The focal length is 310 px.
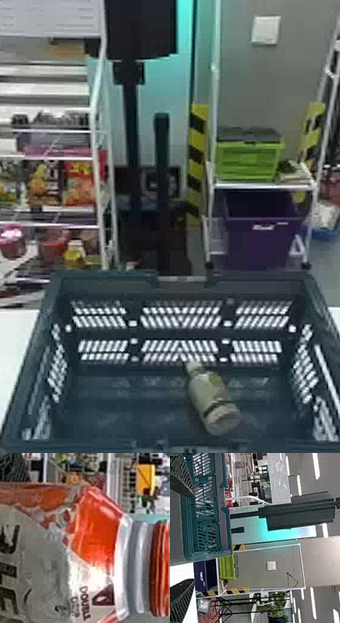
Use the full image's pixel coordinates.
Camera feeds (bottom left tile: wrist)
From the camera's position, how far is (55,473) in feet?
5.038

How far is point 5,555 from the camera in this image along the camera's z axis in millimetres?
119

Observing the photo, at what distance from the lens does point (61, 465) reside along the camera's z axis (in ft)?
5.059

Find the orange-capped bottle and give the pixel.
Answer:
(87, 561)

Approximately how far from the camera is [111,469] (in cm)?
147.0
